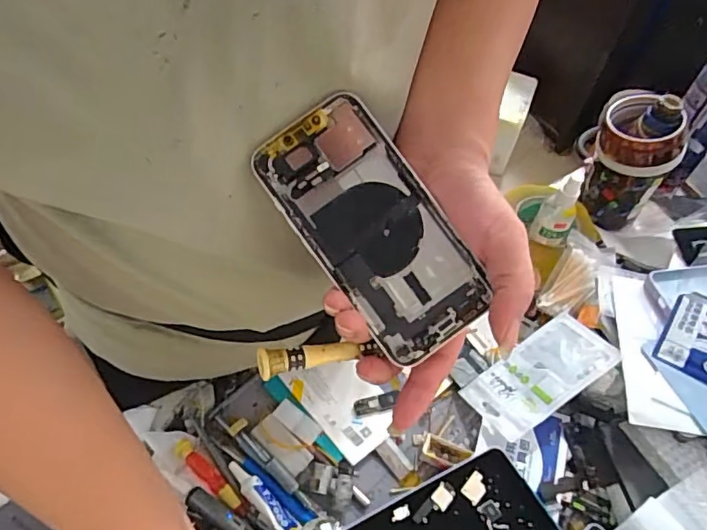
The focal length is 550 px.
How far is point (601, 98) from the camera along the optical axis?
5.343ft

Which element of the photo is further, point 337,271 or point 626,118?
point 626,118

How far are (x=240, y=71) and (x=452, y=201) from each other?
13.0 centimetres

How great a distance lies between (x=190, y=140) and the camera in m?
0.282

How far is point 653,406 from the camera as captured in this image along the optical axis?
0.497 meters

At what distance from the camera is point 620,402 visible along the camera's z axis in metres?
0.536

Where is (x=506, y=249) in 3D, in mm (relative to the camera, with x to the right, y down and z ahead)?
(79, -8, 280)

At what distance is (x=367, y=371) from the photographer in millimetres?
298

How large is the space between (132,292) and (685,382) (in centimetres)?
49.7

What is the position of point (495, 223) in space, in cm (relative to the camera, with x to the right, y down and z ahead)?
(7.5, -2.2, 28.7)

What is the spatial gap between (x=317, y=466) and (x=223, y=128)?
1.097ft

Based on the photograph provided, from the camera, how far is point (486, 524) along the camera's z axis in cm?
46.6

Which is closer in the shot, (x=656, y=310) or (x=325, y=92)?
(x=325, y=92)

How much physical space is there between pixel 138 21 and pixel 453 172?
0.571ft

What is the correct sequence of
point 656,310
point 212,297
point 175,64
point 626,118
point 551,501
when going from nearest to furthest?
point 175,64
point 212,297
point 551,501
point 656,310
point 626,118

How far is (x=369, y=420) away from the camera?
1.762 feet

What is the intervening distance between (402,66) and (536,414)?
35.0cm

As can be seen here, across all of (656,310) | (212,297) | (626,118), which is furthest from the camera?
(626,118)

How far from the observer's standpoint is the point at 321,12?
0.850ft

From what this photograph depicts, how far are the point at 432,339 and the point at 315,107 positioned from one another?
0.144m

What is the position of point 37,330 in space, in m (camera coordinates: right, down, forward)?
(-0.193, 0.040, 0.334)

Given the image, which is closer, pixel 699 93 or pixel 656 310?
pixel 656 310

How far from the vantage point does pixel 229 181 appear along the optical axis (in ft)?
0.982
